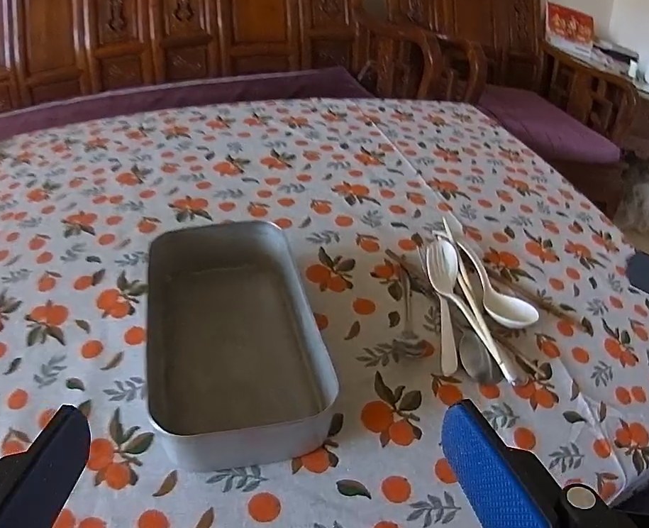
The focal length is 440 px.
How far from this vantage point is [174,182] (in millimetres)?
548

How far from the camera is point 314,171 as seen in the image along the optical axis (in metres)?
0.59

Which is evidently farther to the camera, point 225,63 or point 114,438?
point 225,63

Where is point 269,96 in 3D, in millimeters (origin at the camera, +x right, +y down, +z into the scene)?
(-144, -467, 1148)

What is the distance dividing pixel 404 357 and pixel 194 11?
52.00 inches

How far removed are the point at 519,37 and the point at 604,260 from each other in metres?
1.40

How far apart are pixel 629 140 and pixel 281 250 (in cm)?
150.4

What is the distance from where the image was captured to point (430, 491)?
266mm

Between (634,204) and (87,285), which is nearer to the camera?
(87,285)

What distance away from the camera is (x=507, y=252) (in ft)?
1.60

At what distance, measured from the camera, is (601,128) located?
1280mm

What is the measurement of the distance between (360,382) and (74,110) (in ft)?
3.92

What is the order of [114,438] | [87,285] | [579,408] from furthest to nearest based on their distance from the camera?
[87,285], [579,408], [114,438]

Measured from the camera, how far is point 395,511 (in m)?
0.25

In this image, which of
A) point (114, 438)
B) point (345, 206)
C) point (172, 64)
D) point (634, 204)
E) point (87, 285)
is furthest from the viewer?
point (634, 204)

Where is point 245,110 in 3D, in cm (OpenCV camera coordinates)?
(-14.1, -28.6, 76.4)

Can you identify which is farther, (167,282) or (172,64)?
(172,64)

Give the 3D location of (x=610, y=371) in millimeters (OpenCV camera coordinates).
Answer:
(288, 100, 357)

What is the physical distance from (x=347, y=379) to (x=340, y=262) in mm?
143

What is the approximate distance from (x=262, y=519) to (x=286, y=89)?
117.3 centimetres

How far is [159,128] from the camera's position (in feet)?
2.27

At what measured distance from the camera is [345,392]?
0.33m

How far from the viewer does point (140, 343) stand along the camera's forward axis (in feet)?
1.12
